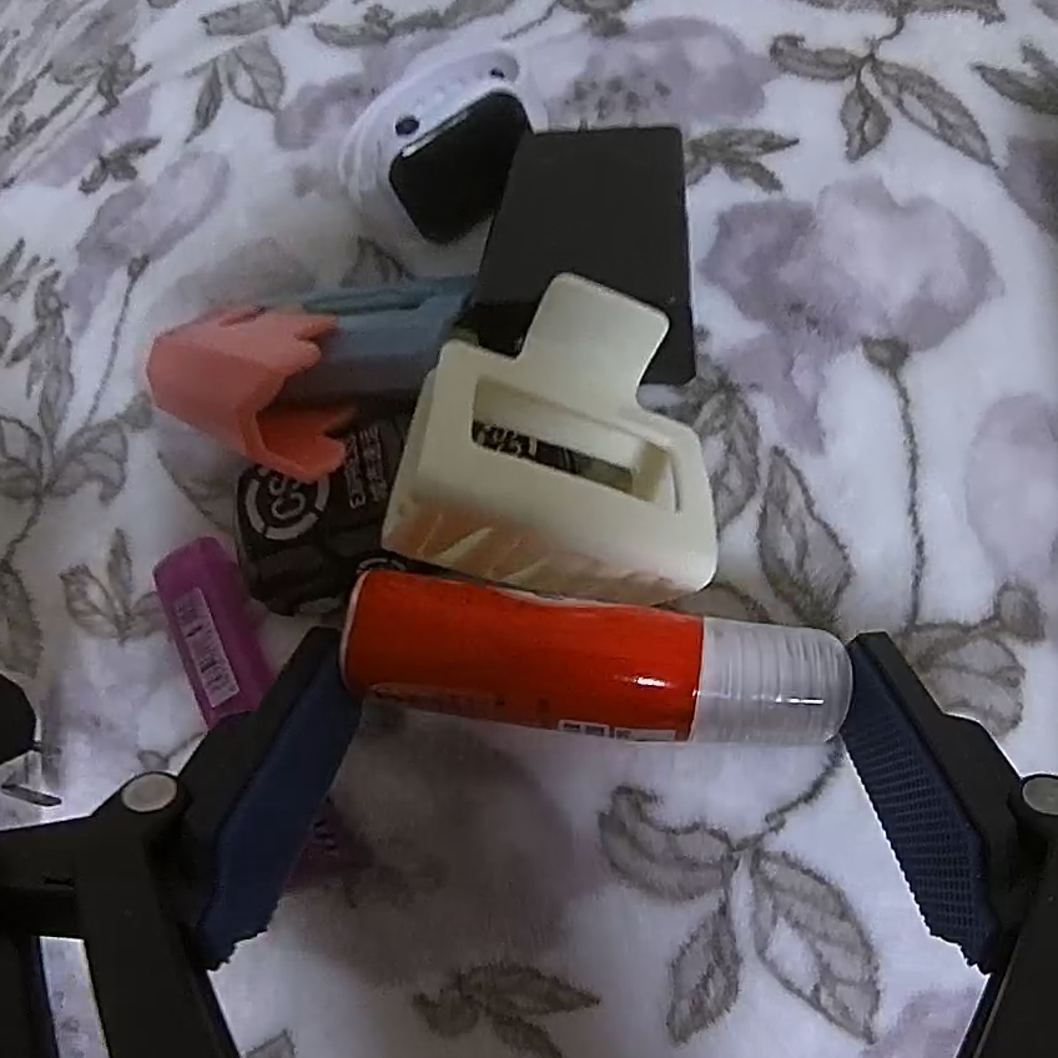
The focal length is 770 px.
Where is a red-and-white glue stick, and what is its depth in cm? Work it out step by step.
Location: (421, 641)
Endpoints: (587, 733), (605, 604)
Size in the image = √((605 − 587)² + (733 − 604)²) = 130 px
Real size ≈ 1.9 cm
Depth = focal length × real size ÷ size in the image = 770 × 1.9 ÷ 130 = 11.3 cm
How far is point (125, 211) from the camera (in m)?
0.219
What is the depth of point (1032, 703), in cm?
12.1
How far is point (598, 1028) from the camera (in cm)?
11.2
